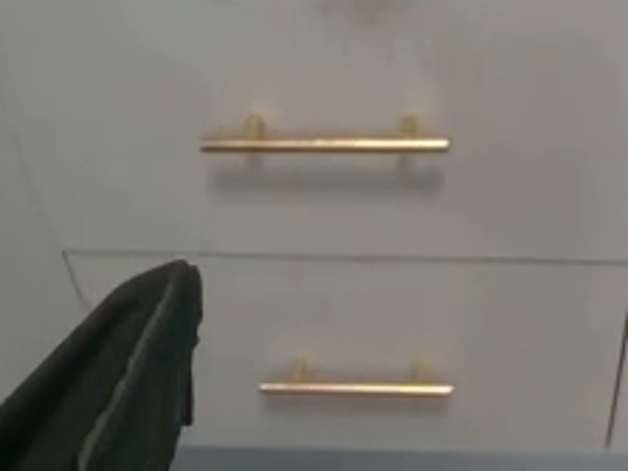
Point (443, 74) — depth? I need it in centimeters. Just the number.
58.4
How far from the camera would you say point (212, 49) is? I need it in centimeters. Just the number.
59.5
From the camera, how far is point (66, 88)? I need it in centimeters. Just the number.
62.8
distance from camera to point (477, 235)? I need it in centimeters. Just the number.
66.3
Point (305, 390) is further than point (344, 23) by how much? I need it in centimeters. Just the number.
20.7
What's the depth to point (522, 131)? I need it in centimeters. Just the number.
60.2
